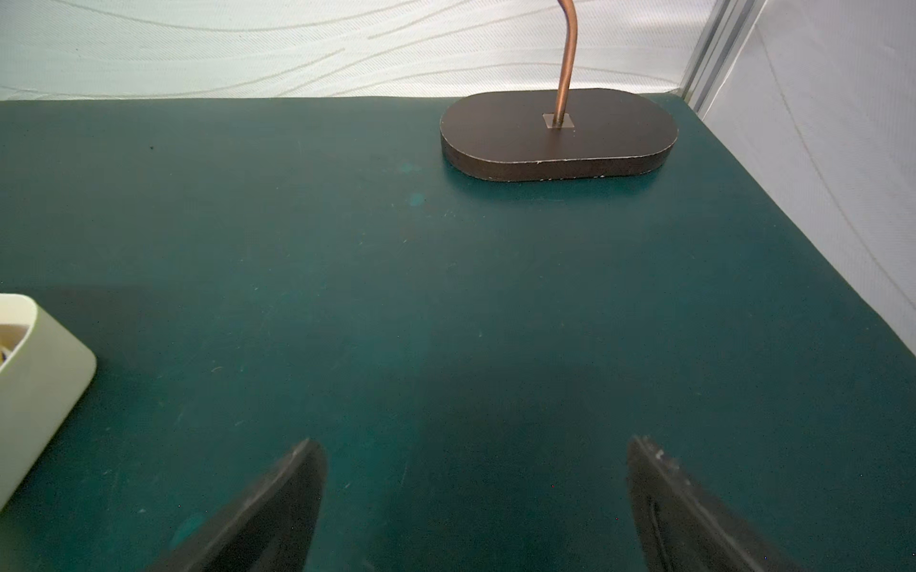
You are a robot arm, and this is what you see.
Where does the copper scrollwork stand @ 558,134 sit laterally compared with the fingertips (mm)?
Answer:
86 right
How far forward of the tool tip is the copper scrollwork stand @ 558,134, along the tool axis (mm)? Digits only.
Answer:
263
